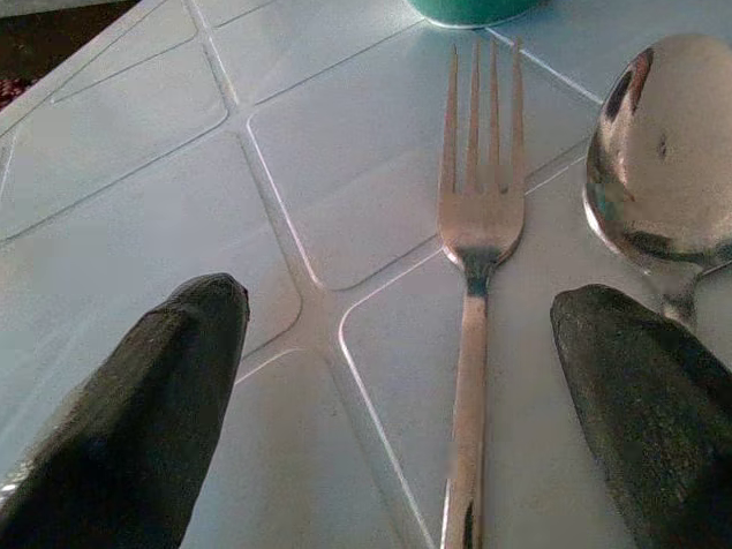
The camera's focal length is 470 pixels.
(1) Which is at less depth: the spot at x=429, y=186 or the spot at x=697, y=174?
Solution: the spot at x=697, y=174
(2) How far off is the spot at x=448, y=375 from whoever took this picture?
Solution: around 99 millimeters
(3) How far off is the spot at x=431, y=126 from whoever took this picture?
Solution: around 148 millimeters
